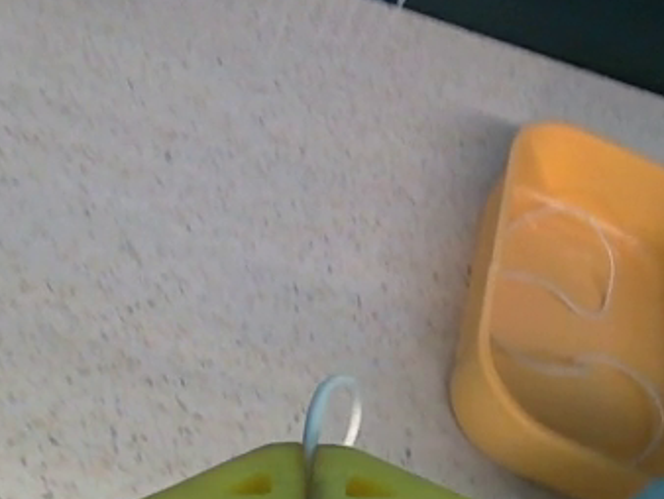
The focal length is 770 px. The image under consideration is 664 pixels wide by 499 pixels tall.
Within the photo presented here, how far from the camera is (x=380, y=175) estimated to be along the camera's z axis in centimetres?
53.7

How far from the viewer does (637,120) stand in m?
0.682

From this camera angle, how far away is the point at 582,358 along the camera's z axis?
0.496 m

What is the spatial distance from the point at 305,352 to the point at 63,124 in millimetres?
209

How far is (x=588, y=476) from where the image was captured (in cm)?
39.6

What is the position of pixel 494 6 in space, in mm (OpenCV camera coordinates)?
(141, -212, 664)

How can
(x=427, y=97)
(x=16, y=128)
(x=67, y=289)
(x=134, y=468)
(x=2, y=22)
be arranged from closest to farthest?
1. (x=134, y=468)
2. (x=67, y=289)
3. (x=16, y=128)
4. (x=2, y=22)
5. (x=427, y=97)

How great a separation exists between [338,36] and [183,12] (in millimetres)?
127

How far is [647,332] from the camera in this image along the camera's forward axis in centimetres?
52.9

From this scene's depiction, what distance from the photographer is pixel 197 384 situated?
0.404m

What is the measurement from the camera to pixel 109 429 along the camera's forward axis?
0.376 meters

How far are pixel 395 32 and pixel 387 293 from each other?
0.266 m

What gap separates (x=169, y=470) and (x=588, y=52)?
20.81 inches

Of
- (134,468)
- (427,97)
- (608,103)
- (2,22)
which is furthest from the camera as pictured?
(608,103)

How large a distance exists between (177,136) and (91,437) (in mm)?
208

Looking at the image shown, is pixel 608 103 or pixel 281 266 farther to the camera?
pixel 608 103

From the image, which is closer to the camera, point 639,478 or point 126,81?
point 639,478

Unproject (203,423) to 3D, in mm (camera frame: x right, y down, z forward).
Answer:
(-66, 89, 394)

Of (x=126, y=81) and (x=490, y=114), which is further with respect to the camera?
(x=490, y=114)

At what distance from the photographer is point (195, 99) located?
0.522 metres

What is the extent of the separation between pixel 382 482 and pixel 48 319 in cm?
35.1

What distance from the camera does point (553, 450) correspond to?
385 mm

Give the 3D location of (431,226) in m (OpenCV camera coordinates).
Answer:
(0.067, -0.016, 0.525)
